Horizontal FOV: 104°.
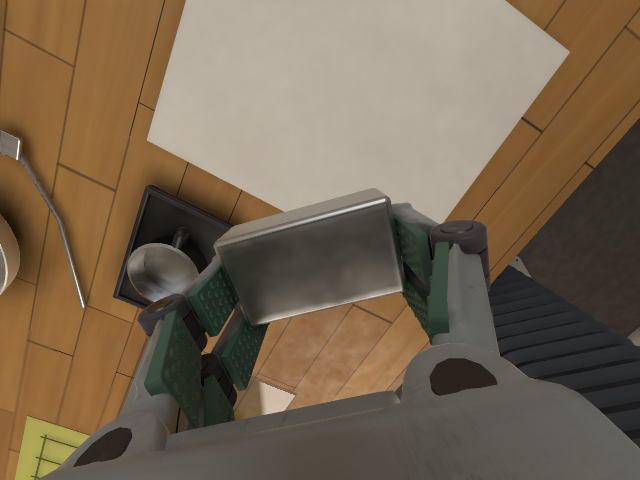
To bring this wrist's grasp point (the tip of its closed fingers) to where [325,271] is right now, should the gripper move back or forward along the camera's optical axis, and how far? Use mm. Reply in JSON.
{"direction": "back", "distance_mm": 18}

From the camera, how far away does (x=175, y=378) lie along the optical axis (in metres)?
0.062

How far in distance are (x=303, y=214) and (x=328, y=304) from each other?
43 millimetres

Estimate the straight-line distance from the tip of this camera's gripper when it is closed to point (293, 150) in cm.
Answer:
25.7

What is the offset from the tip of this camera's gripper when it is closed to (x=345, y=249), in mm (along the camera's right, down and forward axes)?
(10, -17, -21)

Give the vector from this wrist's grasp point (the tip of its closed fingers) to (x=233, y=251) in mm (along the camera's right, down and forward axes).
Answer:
(-38, -16, -20)

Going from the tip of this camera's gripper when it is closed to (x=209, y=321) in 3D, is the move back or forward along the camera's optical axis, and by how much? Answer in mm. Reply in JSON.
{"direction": "back", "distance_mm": 31}

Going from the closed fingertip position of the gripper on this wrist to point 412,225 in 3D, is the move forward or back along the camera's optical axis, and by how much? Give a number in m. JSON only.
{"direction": "back", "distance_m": 0.034}

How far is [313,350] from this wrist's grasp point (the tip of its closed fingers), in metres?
0.380

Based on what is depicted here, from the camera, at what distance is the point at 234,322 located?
0.123m

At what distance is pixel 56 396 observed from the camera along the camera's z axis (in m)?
0.506

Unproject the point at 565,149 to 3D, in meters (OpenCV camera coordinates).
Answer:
(0.332, -0.122, 0.339)

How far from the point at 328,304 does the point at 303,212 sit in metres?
0.044

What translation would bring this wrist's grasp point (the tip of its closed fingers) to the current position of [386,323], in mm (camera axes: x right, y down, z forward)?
(116, 125, 312)

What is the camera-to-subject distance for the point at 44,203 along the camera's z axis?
36.9cm

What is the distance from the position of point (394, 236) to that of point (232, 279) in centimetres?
7.3

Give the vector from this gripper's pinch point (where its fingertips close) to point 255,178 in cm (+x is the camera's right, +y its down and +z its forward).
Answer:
(-9.1, -10.7, 22.4)

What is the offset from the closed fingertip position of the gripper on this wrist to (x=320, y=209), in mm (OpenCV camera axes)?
(0, -34, -18)

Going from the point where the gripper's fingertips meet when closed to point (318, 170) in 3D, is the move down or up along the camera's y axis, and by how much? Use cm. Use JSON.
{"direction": "up", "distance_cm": 11.7}

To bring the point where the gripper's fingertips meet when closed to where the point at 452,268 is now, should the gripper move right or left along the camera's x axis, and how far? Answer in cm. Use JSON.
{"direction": "right", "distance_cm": 3.2}
